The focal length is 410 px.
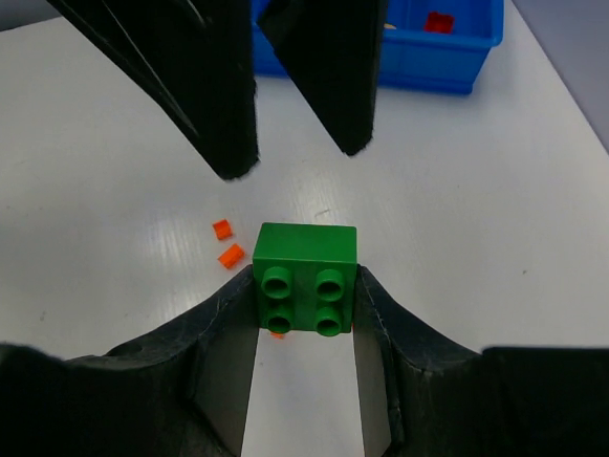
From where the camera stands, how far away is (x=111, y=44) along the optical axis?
4.18 inches

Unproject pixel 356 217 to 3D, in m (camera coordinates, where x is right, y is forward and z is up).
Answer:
(0.054, 0.426, 0.012)

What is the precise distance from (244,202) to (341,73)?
28.8 centimetres

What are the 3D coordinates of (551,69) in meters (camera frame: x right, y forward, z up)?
(0.294, 0.472, 0.189)

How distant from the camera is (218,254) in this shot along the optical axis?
1.387 feet

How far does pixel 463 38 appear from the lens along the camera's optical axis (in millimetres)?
392

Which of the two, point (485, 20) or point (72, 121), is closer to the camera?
point (485, 20)

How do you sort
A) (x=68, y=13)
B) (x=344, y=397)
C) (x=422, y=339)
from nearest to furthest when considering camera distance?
(x=422, y=339), (x=68, y=13), (x=344, y=397)

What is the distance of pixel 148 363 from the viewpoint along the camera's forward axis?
2.57 inches

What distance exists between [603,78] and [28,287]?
2.073 ft

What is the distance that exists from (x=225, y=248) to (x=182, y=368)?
0.361 metres

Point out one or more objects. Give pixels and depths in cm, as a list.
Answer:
- blue bin (438, 69): 43.2 cm
- glossy green brick (304, 261): 12.2 cm
- white table (480, 216): 41.8 cm

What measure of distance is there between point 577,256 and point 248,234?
33.1 centimetres

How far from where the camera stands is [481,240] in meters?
0.409

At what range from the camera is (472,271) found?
1.312 feet

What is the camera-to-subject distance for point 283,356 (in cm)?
38.5

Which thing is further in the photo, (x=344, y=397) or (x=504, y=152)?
(x=504, y=152)

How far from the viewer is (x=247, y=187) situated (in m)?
0.445
